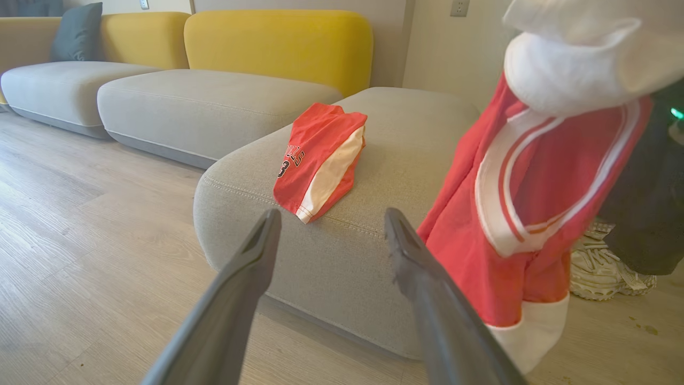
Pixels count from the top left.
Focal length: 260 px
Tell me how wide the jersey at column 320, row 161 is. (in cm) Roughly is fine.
12
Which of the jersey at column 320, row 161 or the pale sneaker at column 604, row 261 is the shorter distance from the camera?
jersey
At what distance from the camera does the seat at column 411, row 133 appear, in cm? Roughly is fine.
63
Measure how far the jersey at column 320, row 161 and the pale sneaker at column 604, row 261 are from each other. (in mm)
833
